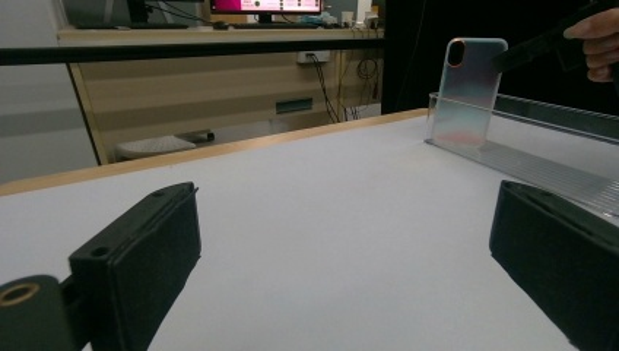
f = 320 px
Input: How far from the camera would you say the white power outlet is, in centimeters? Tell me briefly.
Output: Roughly 152.1 centimeters.
